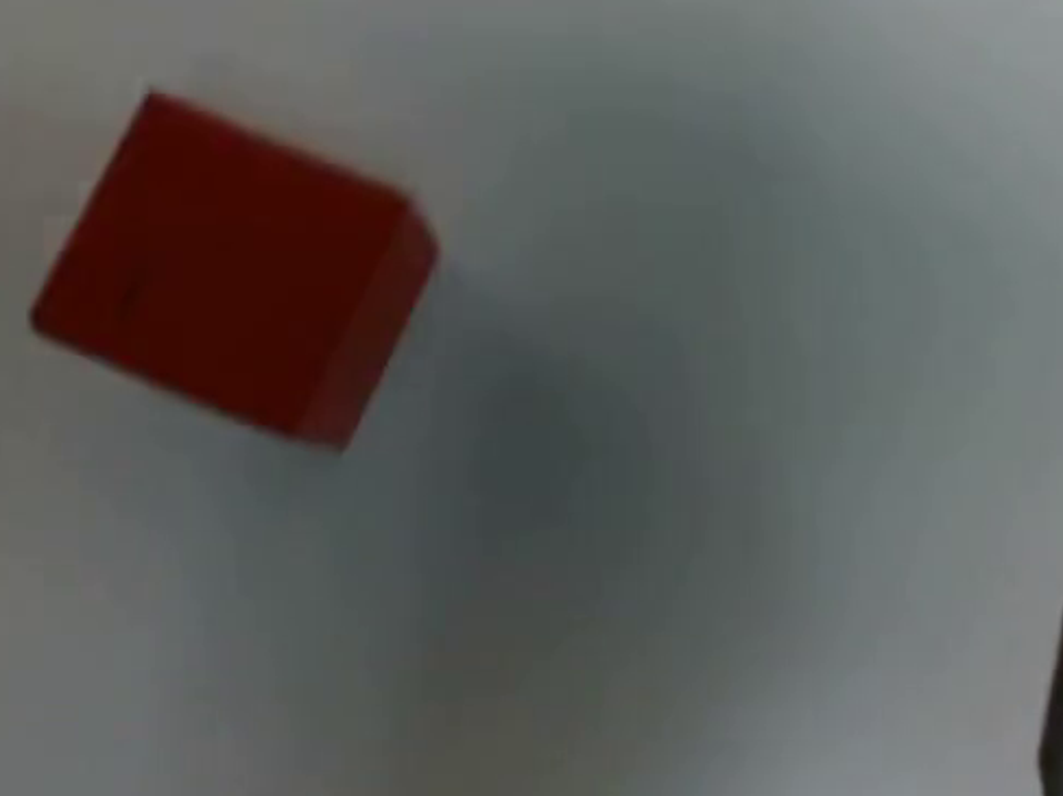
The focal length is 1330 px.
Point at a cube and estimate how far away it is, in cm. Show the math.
Position in the image: (225, 271)
Opposite edges: (87, 206), (397, 339)
Span in the image = √((397 - 87)² + (339 - 206)²) = 337 px
True span ≈ 6.5 cm
Depth = focal length × true span / span in the image = 1330 × 6.5 / 337 = 25.7 cm
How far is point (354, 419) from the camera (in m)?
0.277
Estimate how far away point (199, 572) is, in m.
0.278
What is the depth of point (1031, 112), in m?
0.309
